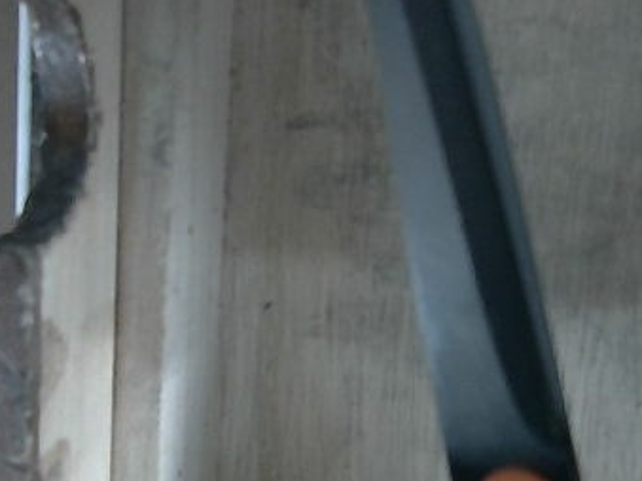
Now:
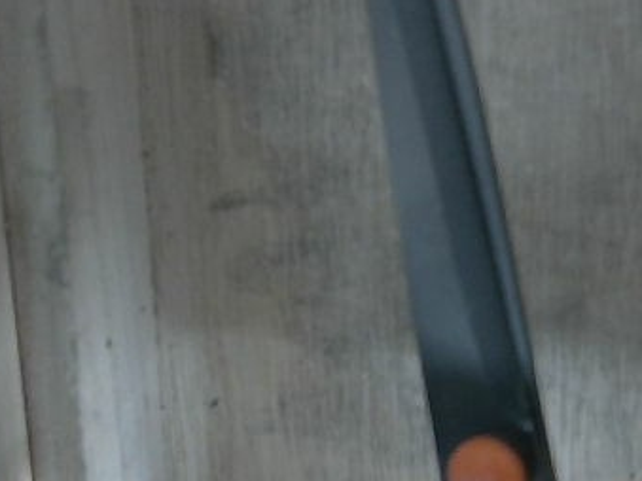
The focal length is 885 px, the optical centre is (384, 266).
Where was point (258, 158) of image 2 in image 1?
[334, 84]
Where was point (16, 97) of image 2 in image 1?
out of view
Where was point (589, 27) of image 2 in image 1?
out of view
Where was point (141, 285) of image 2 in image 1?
[216, 187]
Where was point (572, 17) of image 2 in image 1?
out of view
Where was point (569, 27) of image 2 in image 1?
out of view
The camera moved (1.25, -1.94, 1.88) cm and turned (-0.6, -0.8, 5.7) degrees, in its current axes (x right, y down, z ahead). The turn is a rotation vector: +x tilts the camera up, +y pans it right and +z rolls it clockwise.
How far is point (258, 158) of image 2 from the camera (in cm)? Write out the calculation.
Match in image 1: (334, 84)
Lens distortion: small
Without the rotation = (334, 84) rotated by (0.6, 0.8, -5.7) degrees = (328, 80)
Parallax in y = 80 - 158 = -78 px
Pixels from centre = 80 - 266 = -186 px
Depth = (focal length * move down - pixels from centre * move ahead) / parallax = (885 * (-1.94) - (-186) * 1.88) / (-78) = (-1716.9 - (-349.68)) / (-78) = -1367.22 / (-78) = 17.5 cm
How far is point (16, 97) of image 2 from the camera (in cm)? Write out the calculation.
Match in image 1: out of view, so can't triangulate
Depth by eye: about 13.9 cm
